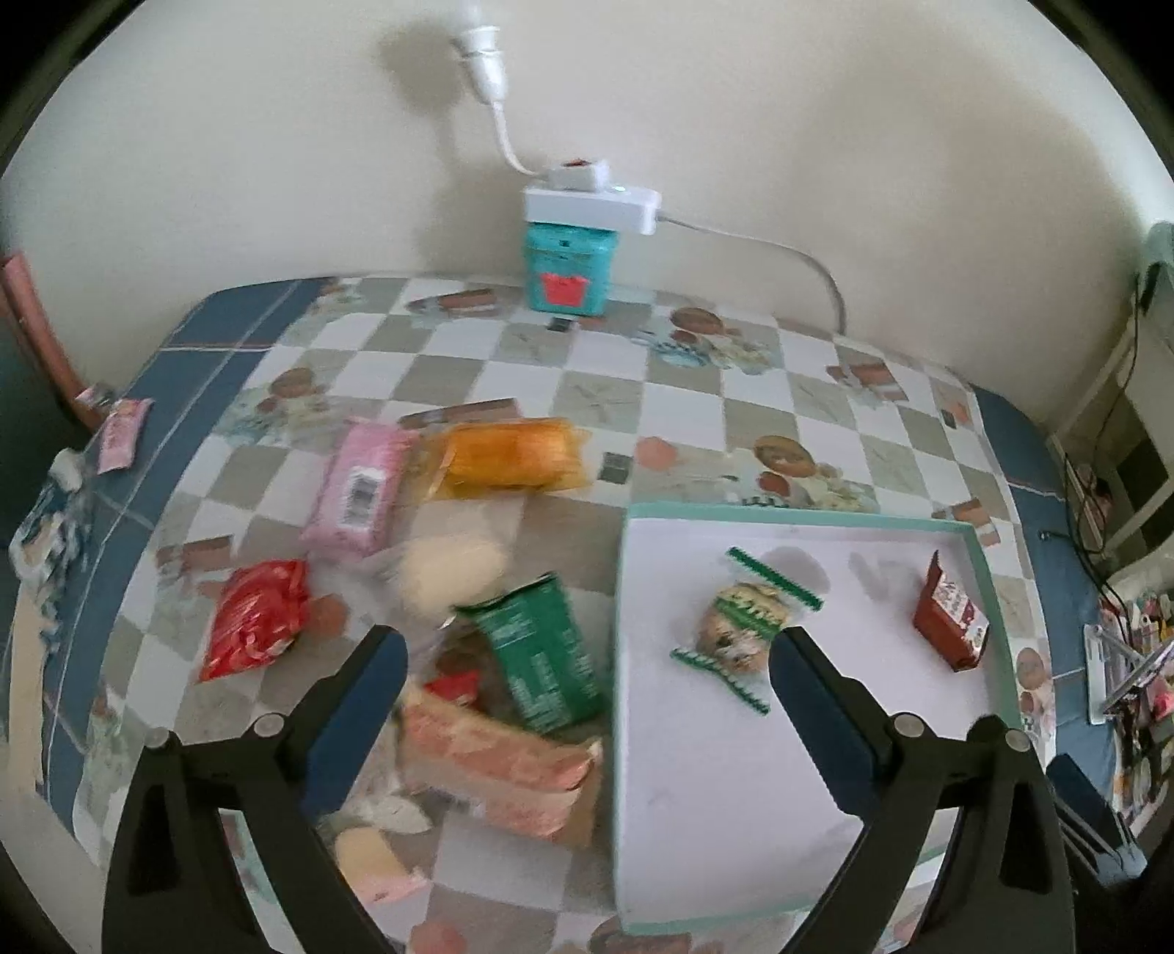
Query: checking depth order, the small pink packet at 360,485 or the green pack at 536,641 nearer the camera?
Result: green pack
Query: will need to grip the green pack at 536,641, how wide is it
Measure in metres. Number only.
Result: 0.039
